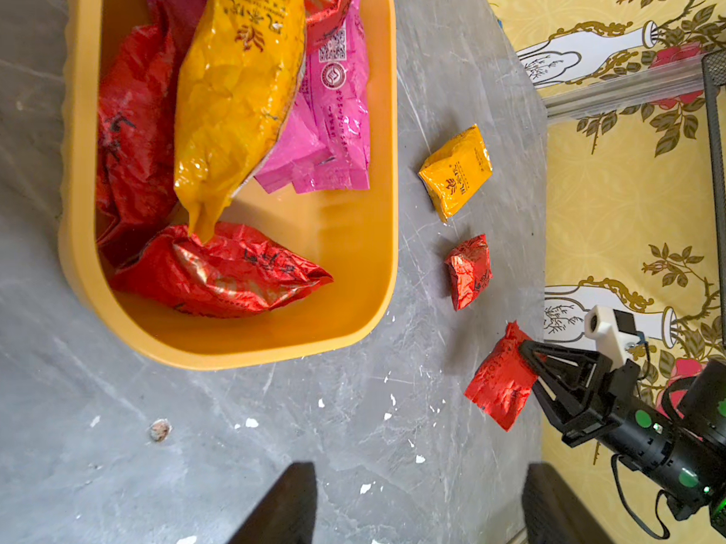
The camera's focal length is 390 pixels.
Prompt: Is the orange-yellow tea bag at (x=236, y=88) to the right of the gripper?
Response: no

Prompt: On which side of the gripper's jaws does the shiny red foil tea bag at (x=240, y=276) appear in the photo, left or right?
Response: left

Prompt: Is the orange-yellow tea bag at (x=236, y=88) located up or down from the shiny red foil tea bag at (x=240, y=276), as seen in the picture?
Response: up

